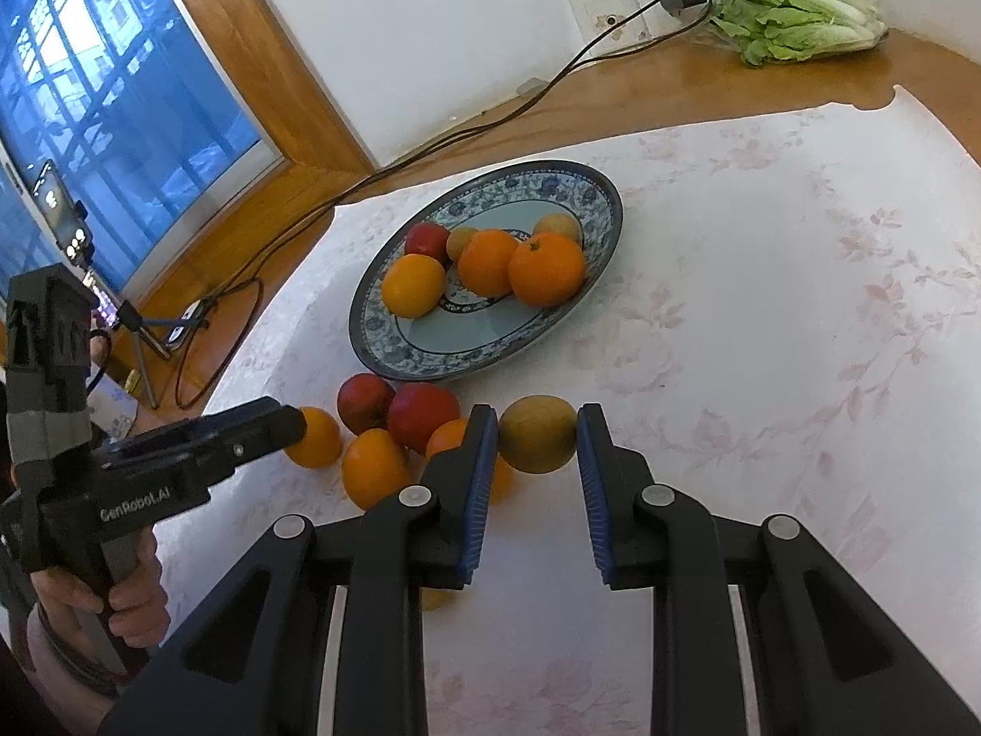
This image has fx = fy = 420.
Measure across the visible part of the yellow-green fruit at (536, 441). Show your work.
Physical size ≈ 2.5 cm
Endpoints: (536, 474), (538, 395)
Size in the image = √((538 - 536)² + (474 - 395)²) = 79 px
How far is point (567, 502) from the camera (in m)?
0.140
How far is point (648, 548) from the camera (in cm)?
6.8
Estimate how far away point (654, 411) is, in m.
0.151
